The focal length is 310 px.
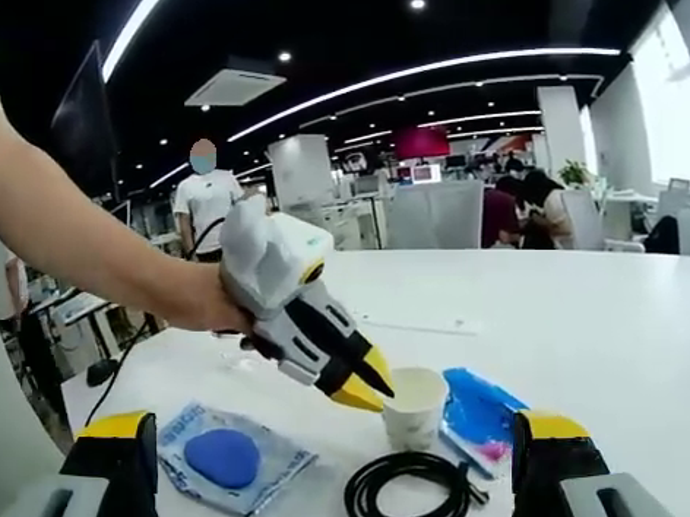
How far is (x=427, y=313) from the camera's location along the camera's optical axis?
0.619m

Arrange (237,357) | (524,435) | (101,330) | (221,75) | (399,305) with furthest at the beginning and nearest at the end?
1. (221,75)
2. (101,330)
3. (399,305)
4. (237,357)
5. (524,435)

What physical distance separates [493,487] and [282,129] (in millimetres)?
5960

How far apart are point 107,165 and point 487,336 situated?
99.3 centimetres

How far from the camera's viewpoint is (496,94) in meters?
4.594

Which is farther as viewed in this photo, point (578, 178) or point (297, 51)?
point (297, 51)

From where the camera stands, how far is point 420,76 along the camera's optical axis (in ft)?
13.611

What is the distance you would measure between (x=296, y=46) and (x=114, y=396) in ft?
11.614

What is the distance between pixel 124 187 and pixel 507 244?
5.696m

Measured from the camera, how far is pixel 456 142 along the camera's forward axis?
5.634m

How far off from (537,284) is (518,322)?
0.707ft

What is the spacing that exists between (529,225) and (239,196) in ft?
6.768

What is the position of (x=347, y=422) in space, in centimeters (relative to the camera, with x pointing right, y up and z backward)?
(0.5, -20.5, -34.8)

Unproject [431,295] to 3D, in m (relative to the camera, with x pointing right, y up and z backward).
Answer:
(0.205, -0.086, -0.705)

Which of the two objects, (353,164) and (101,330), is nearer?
(101,330)

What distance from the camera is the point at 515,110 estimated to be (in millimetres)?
4718

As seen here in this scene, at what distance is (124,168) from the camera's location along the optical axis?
429.7 cm

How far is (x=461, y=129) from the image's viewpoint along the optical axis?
5.507 m

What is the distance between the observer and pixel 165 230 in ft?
15.596

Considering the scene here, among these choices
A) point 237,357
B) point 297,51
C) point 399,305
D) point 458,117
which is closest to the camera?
point 237,357

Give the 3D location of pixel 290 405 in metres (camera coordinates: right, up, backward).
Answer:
(-0.076, -0.207, -0.397)

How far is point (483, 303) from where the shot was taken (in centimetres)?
61.4
